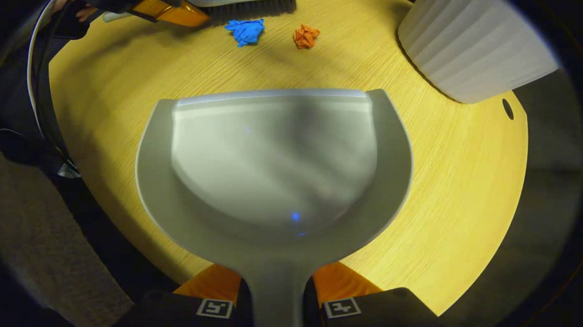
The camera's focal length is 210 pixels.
what depth is the blue ball located at (245, 31) at -> 189 mm
Let me know the depth of the dustpan located at (275, 162). -> 169 mm
hey which is further back, the point at (247, 294) or the point at (340, 55) -> the point at (340, 55)
Looking at this photo, what's the depth of the point at (300, 294)? -> 86 mm
How far apart are the dustpan located at (275, 162) and the blue ball located at (245, 31) in real space, point to point? -> 181 mm
the point at (111, 164) or the point at (356, 220) nearer to camera -> the point at (356, 220)
